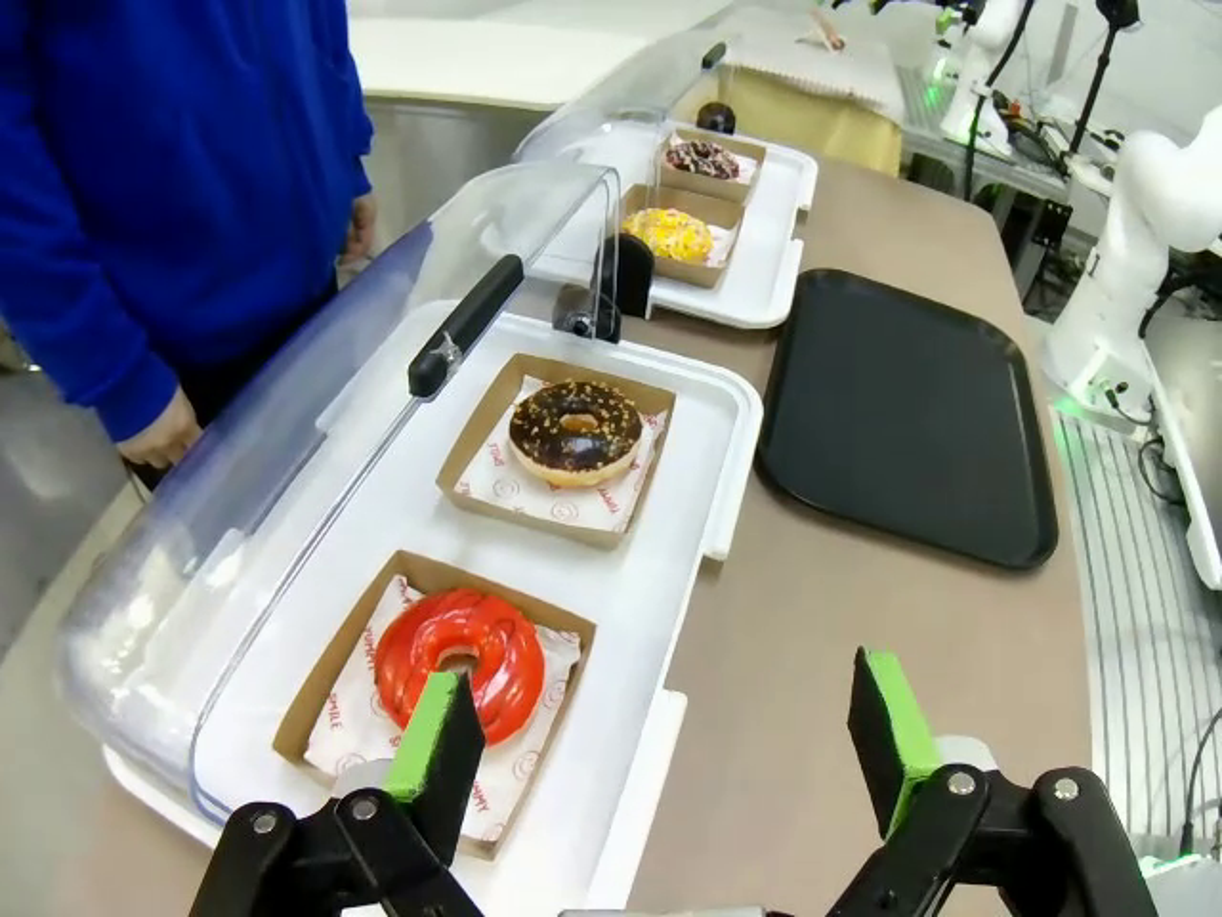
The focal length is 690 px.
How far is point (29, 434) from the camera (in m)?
1.521
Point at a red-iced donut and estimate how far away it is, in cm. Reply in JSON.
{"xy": [461, 621], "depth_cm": 36.4}
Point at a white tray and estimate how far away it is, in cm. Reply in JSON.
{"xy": [753, 295], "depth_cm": 66.4}
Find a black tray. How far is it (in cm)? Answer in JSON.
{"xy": [902, 425], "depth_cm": 56.5}
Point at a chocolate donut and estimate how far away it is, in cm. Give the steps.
Pixel: (575, 434)
Opposite edges: (510, 433), (640, 433)
Apparent size = 640 - 510 = 130 px
Real size ~ 9.1 cm
Distance from the camera = focal length * real size / apparent size = 690 * 9.1 / 130 = 48.3 cm
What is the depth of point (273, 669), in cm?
37.1
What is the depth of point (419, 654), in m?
0.350
